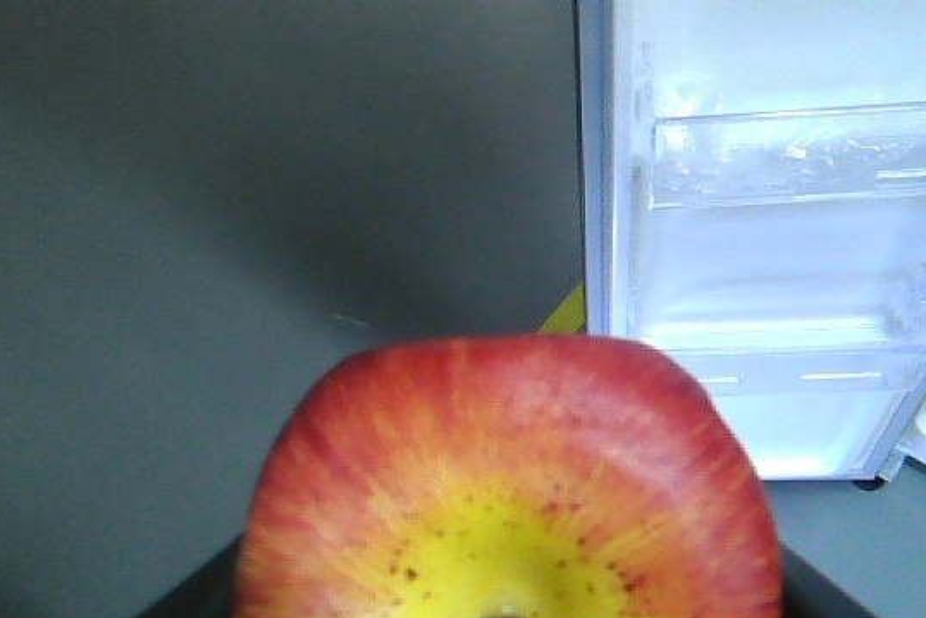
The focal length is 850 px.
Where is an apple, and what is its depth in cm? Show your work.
Position in the image: (506, 601)
Edges: (236, 580), (778, 580)
Span in pixels = 778 - 236 = 542 px
Physical span ~ 6.4 cm
Depth = focal length * physical span / span in pixels = 850 * 6.4 / 542 = 10.0 cm
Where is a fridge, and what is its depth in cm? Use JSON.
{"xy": [823, 188], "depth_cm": 61.0}
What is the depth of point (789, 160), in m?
0.602
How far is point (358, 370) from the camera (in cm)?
11.2
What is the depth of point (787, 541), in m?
1.195
